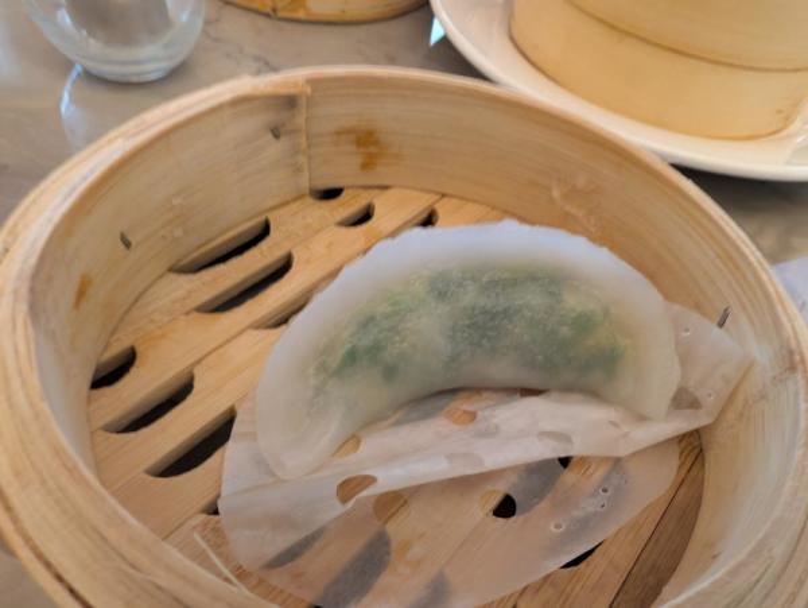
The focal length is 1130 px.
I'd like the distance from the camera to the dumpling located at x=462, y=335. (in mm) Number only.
252
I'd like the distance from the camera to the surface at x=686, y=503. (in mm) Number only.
244
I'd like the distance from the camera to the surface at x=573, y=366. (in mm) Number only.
253
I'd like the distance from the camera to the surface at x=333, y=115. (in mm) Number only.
277
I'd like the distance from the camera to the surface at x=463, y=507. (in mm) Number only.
237
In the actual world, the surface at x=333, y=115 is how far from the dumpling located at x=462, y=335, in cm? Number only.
6.6
